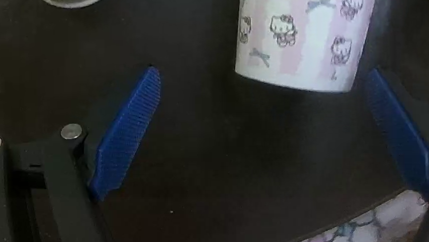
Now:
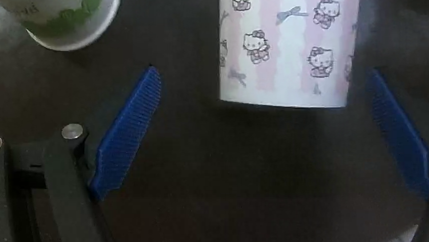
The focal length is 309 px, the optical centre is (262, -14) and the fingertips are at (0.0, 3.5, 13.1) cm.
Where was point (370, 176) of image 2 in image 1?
[357, 153]
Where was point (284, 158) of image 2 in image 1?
[283, 131]
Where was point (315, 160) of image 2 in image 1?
[311, 135]
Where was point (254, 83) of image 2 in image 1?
[278, 65]
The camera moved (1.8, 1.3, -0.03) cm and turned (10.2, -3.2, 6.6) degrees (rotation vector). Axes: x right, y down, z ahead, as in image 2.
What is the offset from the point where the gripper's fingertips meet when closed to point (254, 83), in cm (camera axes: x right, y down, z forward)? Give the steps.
In image 1: (278, 65)
Lens distortion: small
With the camera's turn undone = (278, 65) rotated by (-10.2, 3.2, -6.6) degrees = (310, 124)
Parallax in x = 310 - 254 = 56 px
Pixels from centre = 310 - 262 = 48 px
Depth = (focal length · move right - pixels from centre · move ahead) / parallax = (309 · 1.8 - 48 · (-0.03)) / 56 = (556.2 - (-1.44)) / 56 = 557.64 / 56 = 10.0 cm
Right of the camera = (x - centre x) · depth / focal length = (254 - 262) · 10.0 / 309 = -0.3 cm
Down from the camera = (y - centre y) · depth / focal length = (83 - (-14)) · 10.0 / 309 = 3.1 cm
Offset = (right, down, depth) - fingertips = (-0.3, 3.1, 10.0) - (0.0, 3.5, 13.1) = (-0.3, -0.4, -3.1) cm
Between the fingers? maybe
